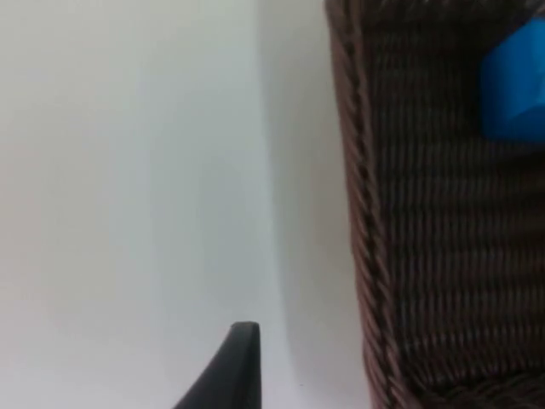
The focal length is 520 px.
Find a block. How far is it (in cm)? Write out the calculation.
Location: (515, 85)
Edges: (511, 34), (511, 140)
Span in pixels = 140 − 34 = 106 px
Actual span ≈ 6.3 cm
Distance from the camera = focal length × actual span / span in pixels = 520 × 6.3 / 106 = 30.9 cm
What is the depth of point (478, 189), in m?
0.34
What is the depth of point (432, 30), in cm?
35.6
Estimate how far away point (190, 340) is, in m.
0.30
